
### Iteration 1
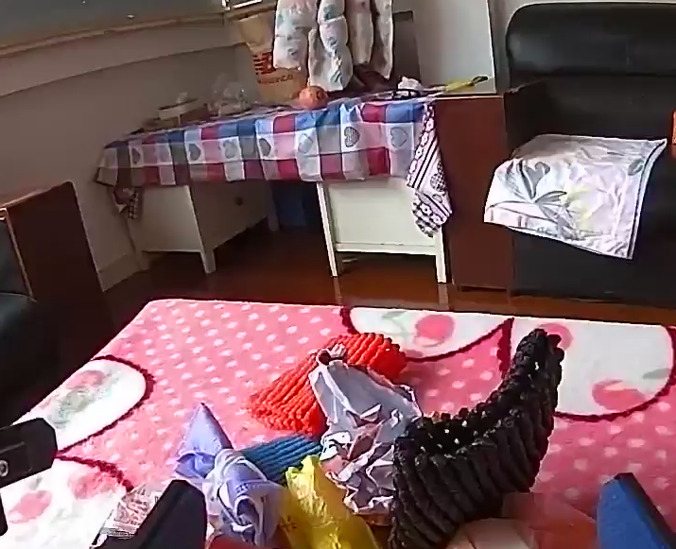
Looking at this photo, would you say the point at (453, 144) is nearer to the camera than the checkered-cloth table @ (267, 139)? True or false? true
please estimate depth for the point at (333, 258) approximately 1.83 metres
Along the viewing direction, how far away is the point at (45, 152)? approximately 1.83 metres

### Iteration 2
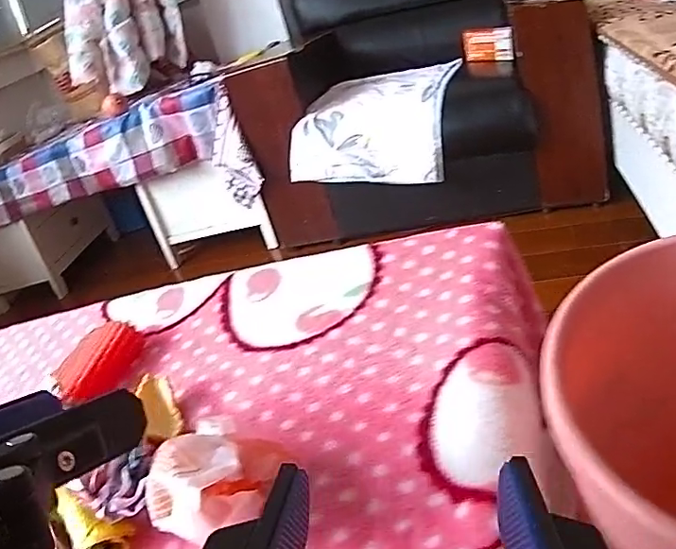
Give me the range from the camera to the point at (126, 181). approximately 1.63 metres
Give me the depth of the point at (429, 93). approximately 1.36 metres
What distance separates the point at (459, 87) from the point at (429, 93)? approximately 0.08 metres
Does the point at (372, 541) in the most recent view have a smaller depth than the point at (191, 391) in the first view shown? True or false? true
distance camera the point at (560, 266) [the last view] approximately 1.21 metres
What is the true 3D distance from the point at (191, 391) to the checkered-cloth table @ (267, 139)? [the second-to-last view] approximately 1.40 metres
